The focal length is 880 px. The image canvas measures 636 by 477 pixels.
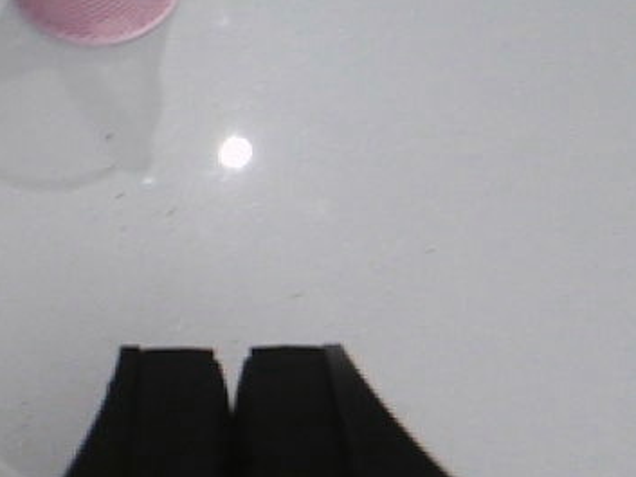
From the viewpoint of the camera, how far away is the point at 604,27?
0.455 metres

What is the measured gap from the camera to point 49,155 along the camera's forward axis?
37.1cm

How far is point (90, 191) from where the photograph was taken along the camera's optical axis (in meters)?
0.367

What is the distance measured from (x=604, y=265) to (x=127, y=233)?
0.199 metres

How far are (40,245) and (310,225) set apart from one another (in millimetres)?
112

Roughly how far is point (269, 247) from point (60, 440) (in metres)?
0.112

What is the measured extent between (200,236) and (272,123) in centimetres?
6.7

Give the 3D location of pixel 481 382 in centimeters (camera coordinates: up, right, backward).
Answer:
(-5.5, 6.2, -35.6)

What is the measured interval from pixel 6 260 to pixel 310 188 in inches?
5.16

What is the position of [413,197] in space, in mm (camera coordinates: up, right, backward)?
(18, 41, -391)

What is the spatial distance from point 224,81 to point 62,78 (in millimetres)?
74

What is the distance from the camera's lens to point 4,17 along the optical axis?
0.401m

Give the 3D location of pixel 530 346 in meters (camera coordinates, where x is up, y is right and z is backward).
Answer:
(-0.042, 0.083, -0.367)

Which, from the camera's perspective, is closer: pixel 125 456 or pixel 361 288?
pixel 125 456

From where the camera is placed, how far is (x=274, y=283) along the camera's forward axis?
0.361m

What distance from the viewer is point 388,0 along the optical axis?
0.443m

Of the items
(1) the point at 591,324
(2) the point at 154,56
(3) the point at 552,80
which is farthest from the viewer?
(3) the point at 552,80

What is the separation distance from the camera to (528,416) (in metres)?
0.353

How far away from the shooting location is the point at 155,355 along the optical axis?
0.372ft

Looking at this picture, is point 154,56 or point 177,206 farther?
point 154,56

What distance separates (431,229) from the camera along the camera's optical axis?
38.5 cm

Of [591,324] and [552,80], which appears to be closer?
[591,324]

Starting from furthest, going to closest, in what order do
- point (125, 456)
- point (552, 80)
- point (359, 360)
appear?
point (552, 80)
point (359, 360)
point (125, 456)
